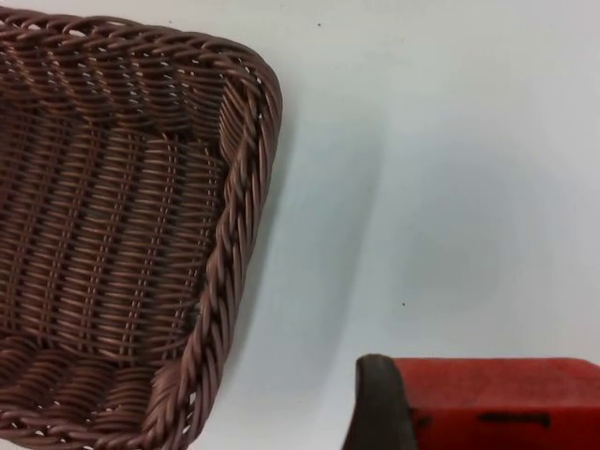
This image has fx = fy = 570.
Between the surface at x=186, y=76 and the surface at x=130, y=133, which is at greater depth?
My answer is the surface at x=130, y=133.

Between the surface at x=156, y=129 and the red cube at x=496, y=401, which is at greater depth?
My answer is the surface at x=156, y=129.

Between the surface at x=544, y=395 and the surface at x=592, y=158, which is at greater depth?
My answer is the surface at x=592, y=158.

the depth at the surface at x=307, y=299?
29.8 cm from the camera.

